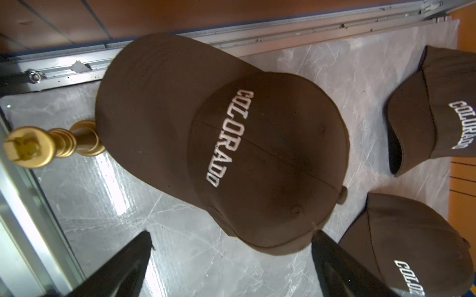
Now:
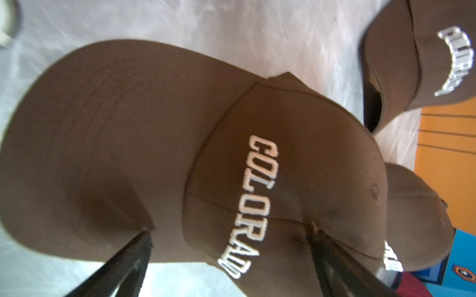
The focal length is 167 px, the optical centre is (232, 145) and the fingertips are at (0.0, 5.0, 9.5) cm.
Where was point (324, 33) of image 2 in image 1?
[355, 100]
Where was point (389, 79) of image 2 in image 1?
[407, 133]
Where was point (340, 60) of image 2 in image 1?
[368, 117]
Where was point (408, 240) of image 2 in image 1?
[428, 266]
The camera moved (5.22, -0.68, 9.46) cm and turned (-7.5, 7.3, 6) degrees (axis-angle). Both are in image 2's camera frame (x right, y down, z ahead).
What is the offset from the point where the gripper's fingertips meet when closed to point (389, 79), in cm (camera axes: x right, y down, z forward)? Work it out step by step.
In image 1: (407, 133)
Lens distortion: small
Without the rotation = (407, 133) rotated by (7.5, -7.3, -6) degrees = (368, 98)
Parallax in x = 368 − 389 = -21 px
Pixels from centre = 368 − 232 = 136 px
Depth = (focal length × move right − pixels from centre × move ahead) / parallax = (167 × 5.22 − 136 × 9.46) / (-21) = (871.74 − 1286.56) / (-21) = -414.82 / (-21) = 19.8 cm
Right of the camera ≈ 18.6 cm
Down from the camera ≈ -7.5 cm
From the fingertips = (right, down, depth) − fingertips = (18.6, -7.5, 19.8) − (0.0, 5.0, 9.5) = (18.6, -12.5, 10.3) cm
Would closing now pinch that exact spot? no
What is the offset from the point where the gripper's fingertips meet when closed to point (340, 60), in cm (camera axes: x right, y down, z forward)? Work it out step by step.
In image 1: (368, 117)
Lens distortion: small, but non-square pixels can throw off triangulation
Depth ≈ 20.2 cm
Right of the camera ≈ 13.1 cm
Down from the camera ≈ -9.8 cm
From the fingertips = (right, down, depth) − fingertips = (13.1, -9.8, 20.2) − (0.0, 5.0, 9.5) = (13.1, -14.8, 10.7) cm
Would closing now pinch that exact spot? no
